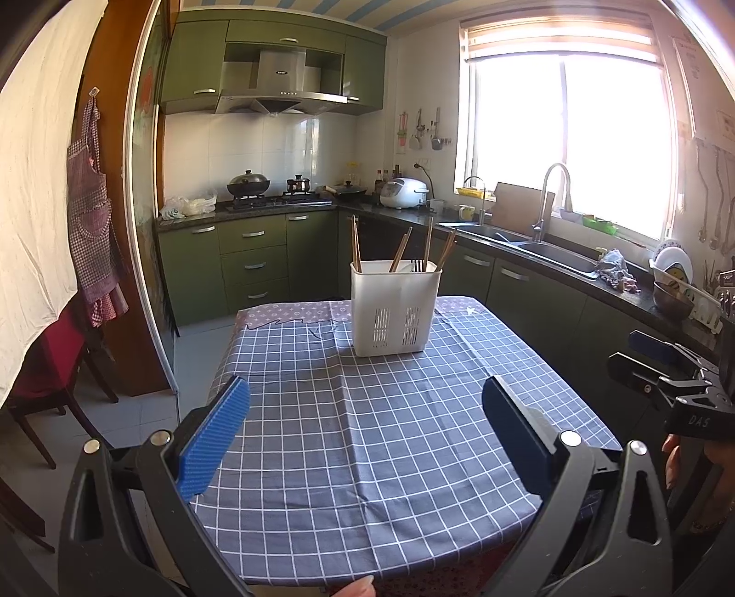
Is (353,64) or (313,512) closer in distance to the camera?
(313,512)

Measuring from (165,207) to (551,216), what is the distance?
2374 millimetres

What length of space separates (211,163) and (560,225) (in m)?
2.395

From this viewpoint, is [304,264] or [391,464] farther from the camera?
[304,264]

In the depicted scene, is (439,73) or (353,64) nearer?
(439,73)

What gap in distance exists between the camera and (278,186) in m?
2.155

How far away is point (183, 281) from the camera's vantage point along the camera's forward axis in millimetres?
1564

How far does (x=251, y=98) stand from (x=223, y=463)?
205.0 cm

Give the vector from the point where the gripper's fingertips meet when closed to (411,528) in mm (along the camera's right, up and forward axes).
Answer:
(48, -197, 86)

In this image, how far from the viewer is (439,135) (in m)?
1.711

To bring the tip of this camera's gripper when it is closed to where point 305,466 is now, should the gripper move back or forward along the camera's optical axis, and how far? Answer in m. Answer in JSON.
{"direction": "forward", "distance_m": 0.155}

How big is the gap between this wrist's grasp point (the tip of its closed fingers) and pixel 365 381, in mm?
319

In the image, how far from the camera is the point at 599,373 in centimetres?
69.3

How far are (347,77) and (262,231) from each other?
1.396 m

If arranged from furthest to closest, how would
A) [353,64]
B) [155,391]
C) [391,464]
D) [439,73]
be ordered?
[353,64], [439,73], [155,391], [391,464]

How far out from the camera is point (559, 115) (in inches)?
41.42

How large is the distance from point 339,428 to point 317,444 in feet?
0.127

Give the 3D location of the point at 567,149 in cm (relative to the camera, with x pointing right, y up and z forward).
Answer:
(112.3, 84.3, 109.5)

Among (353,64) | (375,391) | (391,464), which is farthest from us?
(353,64)

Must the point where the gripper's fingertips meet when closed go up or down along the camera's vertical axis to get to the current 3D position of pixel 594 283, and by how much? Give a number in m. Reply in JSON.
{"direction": "up", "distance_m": 0.094}

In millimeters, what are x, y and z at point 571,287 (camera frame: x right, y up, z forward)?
(690, 46, 762)

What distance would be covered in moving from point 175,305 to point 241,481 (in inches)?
69.15

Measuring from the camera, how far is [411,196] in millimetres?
1786

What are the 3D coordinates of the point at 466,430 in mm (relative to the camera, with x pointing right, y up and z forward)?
(140, -178, 341)

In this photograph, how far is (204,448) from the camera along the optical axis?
0.070 meters

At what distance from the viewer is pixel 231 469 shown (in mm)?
266

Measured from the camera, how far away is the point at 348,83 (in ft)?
5.668
